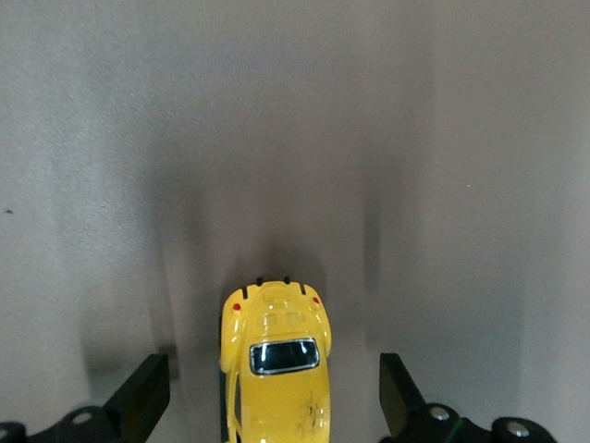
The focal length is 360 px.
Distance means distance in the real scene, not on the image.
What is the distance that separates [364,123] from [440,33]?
0.052 metres

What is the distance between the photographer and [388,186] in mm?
161

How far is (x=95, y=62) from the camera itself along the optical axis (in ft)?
0.411

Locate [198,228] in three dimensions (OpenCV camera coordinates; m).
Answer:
(-0.039, 0.003, 0.143)

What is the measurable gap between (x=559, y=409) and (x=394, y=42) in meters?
0.235

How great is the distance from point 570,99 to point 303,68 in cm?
14.0

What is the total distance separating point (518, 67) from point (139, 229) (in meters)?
0.185

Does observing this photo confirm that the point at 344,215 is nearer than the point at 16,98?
No

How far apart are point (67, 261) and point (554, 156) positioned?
0.752 ft

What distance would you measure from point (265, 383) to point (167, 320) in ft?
0.160

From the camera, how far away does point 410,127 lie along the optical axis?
0.522 feet

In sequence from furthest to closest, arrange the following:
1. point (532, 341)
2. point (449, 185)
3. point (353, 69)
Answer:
1. point (532, 341)
2. point (449, 185)
3. point (353, 69)

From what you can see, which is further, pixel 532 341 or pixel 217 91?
pixel 532 341

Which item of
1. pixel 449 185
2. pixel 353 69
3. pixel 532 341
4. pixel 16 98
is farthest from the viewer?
pixel 532 341

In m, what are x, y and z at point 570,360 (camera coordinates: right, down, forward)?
(0.165, 0.083, 0.211)

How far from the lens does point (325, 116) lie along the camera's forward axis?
149mm

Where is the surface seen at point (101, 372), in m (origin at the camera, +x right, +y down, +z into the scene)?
(-0.078, 0.061, 0.143)

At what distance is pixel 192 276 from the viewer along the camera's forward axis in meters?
0.146

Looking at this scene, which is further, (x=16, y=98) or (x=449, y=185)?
(x=449, y=185)

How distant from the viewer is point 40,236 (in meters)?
0.130

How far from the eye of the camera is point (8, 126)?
4.80 inches

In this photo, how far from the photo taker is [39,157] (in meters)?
0.126

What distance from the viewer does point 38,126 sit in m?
0.124
